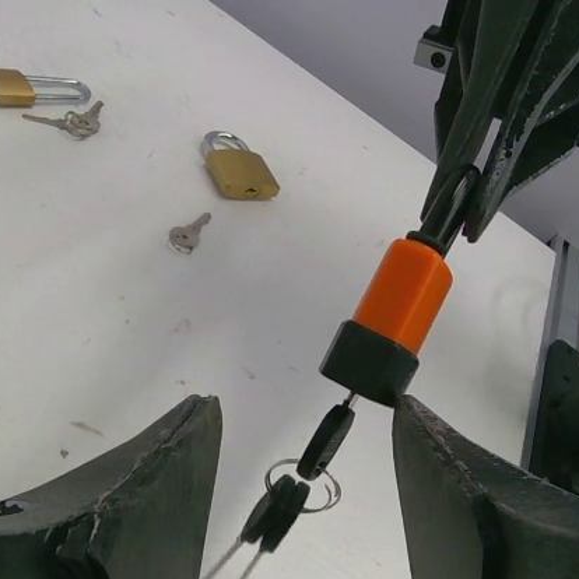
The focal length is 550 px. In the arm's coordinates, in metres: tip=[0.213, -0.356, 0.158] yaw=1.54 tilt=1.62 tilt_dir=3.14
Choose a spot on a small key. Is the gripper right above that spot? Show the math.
Small key: pixel (183, 237)
Where the gripper would land: (304, 407)
Offset right in the picture ≈ -0.035 m
Offset up in the picture ≈ 0.211 m
Picture right, in the arm's axes = (cos(yaw), sin(yaw)) = (cos(1.54), sin(1.54)) = (0.031, 1.000)
Picture up, in the arm's axes = (-sin(yaw), cos(yaw)) = (-1.000, 0.031)
Move = offset right × picture right + offset up × picture up = -0.035 × (0.031, 1.000) + 0.211 × (-1.000, 0.031) = (-0.212, -0.028) m
New position = tip + move = (0.213, -0.356) + (-0.212, -0.028) = (0.001, -0.384) m
Length of the move = √((-0.212)² + (-0.028)²) = 0.214 m
Lined up (within 0.02 m)? 0.214 ≥ 0.02, so no
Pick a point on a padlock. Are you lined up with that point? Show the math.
Padlock: pixel (239, 171)
Where the gripper would land: (304, 407)
Offset right in the picture ≈ -0.009 m
Offset up in the picture ≈ 0.287 m
Picture right, in the arm's axes = (cos(yaw), sin(yaw)) = (cos(1.54), sin(1.54)) = (0.031, 1.000)
Picture up, in the arm's axes = (-sin(yaw), cos(yaw)) = (-1.000, 0.031)
Move = offset right × picture right + offset up × picture up = -0.009 × (0.031, 1.000) + 0.287 × (-1.000, 0.031) = (-0.287, 0.000) m
New position = tip + move = (0.213, -0.356) + (-0.287, 0.000) = (-0.074, -0.356) m
Length of the move = √((-0.287)² + 0.000²) = 0.287 m
Lined up (within 0.02 m)? 0.287 ≥ 0.02, so no
